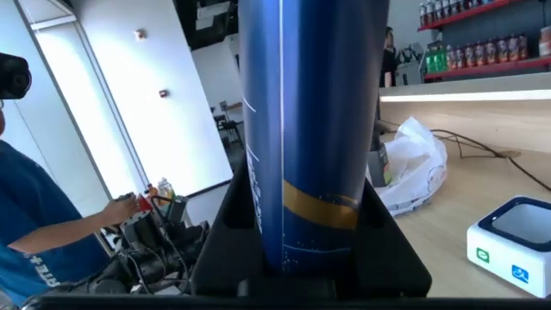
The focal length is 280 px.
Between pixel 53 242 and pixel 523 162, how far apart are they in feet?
3.843

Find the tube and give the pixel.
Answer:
[300,102]

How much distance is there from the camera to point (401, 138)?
68.1 cm

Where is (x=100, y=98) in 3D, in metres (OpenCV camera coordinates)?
(-1.783, -0.580, 2.848)

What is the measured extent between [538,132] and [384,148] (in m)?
0.298

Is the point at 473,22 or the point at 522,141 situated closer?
the point at 522,141

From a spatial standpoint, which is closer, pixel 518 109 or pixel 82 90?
pixel 518 109

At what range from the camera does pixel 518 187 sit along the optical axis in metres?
0.514

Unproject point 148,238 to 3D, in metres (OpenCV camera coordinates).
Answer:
(-0.216, 0.144, 0.479)

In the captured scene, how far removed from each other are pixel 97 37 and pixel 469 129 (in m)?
3.248

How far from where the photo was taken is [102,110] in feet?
9.412

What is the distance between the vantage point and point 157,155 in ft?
10.200

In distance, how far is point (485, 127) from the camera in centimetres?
67.3

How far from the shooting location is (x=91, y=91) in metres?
2.814

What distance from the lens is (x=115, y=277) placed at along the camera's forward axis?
1.591 ft

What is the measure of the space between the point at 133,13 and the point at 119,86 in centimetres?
75.6

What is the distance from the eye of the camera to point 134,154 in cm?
302.8

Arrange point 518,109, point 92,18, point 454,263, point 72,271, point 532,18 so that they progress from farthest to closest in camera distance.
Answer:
point 92,18
point 532,18
point 72,271
point 518,109
point 454,263
